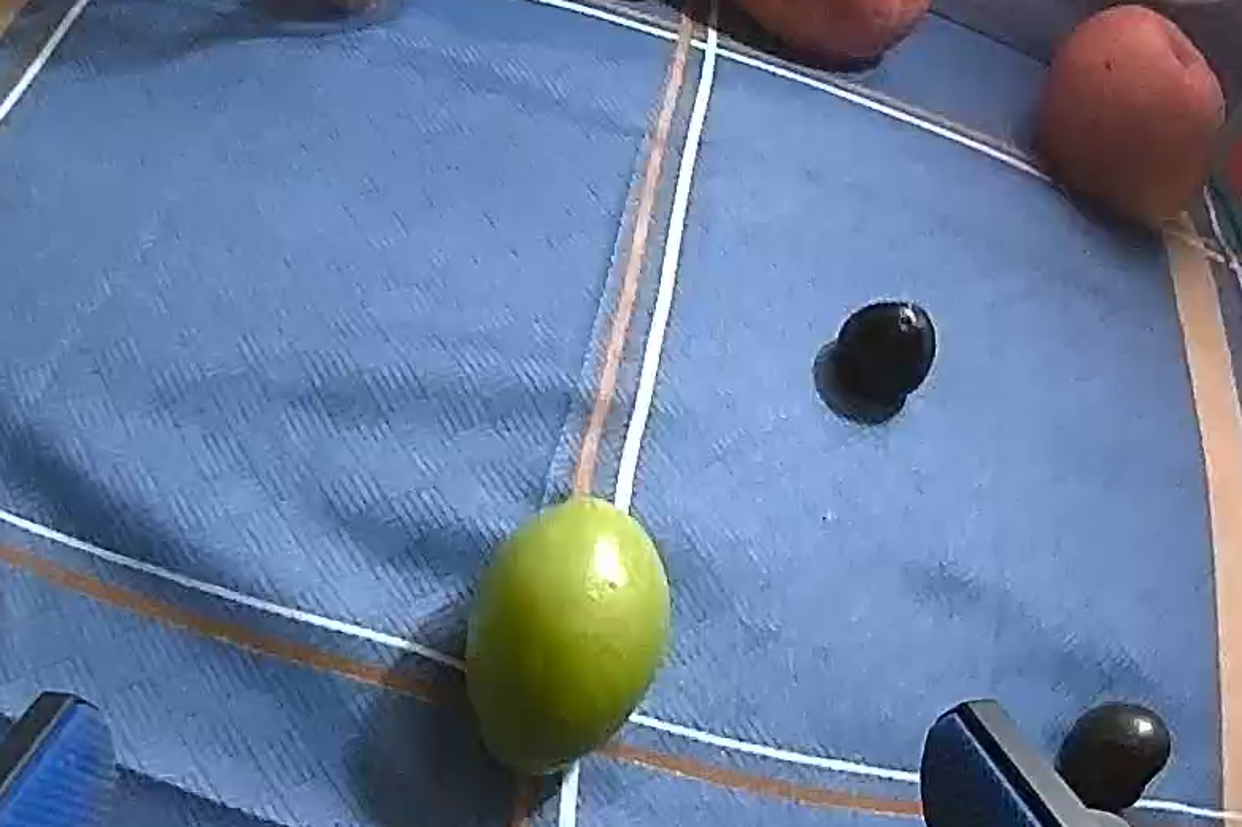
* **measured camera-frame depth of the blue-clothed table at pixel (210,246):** 23.7 cm
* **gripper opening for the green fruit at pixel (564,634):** 3.7 cm
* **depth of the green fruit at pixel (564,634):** 17.0 cm
